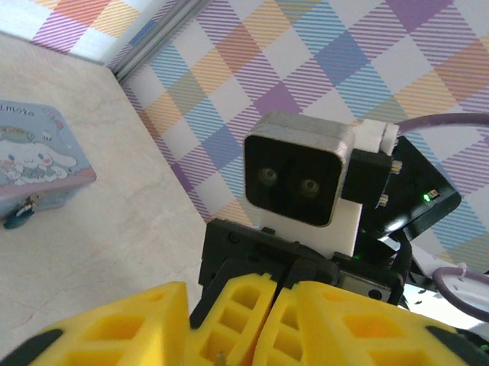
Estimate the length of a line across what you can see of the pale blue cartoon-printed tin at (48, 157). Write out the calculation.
Physical size ≈ 14.3 cm
Endpoints: (48, 106), (48, 208)
Size in pixels = 208 − 106 = 102 px
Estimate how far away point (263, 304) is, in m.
0.12
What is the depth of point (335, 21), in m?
0.67
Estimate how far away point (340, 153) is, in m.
0.11
